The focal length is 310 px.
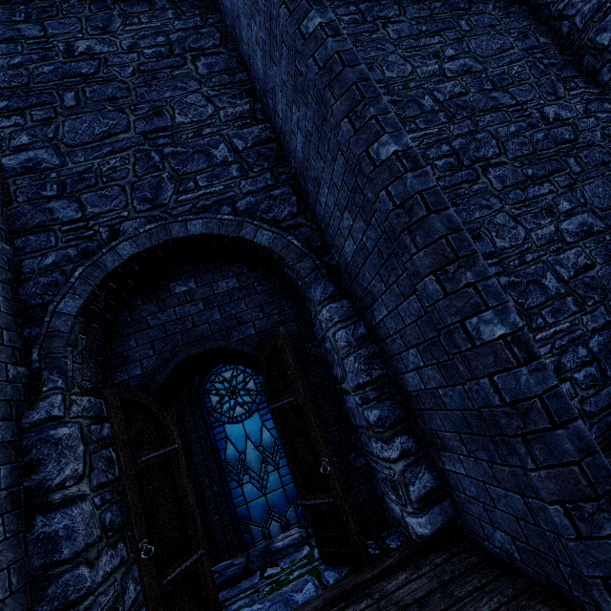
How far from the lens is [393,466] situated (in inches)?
121

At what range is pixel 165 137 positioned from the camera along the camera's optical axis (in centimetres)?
438

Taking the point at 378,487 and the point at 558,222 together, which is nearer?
the point at 378,487

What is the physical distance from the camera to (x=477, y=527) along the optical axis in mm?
2648

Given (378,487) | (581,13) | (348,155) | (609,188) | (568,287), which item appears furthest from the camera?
(581,13)

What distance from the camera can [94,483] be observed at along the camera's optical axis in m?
3.06

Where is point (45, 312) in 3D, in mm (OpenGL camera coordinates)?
(-2919, -80, -3428)

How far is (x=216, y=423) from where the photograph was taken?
597 centimetres

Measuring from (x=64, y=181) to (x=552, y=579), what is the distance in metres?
6.17

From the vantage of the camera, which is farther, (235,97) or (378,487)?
(235,97)

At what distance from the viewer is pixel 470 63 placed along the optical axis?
5559 millimetres

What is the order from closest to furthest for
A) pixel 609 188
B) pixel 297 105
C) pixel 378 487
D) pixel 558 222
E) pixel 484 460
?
pixel 484 460 < pixel 297 105 < pixel 378 487 < pixel 558 222 < pixel 609 188

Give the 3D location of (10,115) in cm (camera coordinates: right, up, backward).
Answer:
(-411, 265, -425)

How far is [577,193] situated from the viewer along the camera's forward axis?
15.7 feet

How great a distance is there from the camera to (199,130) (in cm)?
448

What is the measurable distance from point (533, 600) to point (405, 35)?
7838mm

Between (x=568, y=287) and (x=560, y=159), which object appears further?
(x=560, y=159)

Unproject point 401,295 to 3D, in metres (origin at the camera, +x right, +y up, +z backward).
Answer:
(0.82, 0.09, -2.60)

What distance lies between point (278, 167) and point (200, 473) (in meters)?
5.20

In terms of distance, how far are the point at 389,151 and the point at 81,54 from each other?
5507 millimetres

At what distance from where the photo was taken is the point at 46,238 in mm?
3715

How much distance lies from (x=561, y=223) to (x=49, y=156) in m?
7.32

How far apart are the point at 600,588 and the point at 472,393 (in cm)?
110
